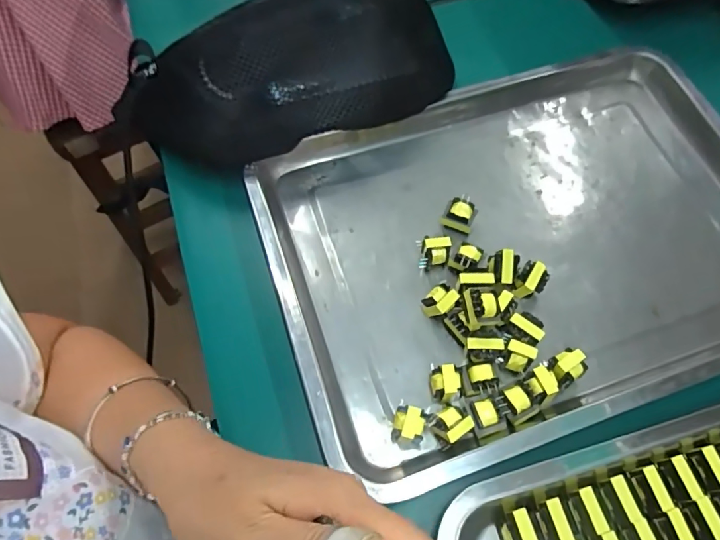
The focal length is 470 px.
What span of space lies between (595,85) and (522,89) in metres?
0.072

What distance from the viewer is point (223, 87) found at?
39.1 cm

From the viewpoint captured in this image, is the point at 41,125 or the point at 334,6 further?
the point at 41,125

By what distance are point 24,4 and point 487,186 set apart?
26.04 inches

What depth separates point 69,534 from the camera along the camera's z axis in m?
0.225

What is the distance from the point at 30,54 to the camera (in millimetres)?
703

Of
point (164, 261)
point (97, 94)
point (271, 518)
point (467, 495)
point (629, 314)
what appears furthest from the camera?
point (164, 261)

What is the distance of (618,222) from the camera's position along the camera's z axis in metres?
0.375

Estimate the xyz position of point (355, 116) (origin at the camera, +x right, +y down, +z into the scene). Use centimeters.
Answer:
(-0.2, -11.9, 38.1)

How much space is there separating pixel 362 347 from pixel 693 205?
30.7 cm

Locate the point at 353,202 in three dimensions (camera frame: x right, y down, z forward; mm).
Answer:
(-4, -54, 390)

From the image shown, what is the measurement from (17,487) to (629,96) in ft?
1.709

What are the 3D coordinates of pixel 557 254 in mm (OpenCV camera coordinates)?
(157, -12, 360)

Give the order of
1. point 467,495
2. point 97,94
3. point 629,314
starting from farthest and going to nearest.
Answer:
point 97,94 > point 629,314 > point 467,495

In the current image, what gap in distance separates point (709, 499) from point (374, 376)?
8.27 inches

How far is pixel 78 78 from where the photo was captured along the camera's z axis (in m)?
0.734

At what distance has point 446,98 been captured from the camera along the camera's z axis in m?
0.410

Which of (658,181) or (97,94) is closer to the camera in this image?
(658,181)

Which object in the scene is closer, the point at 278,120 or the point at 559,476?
the point at 559,476

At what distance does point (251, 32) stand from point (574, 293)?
0.316 meters

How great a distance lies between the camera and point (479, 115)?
42.1 centimetres

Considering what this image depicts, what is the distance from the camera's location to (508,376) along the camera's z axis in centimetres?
30.1

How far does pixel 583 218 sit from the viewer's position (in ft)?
1.240
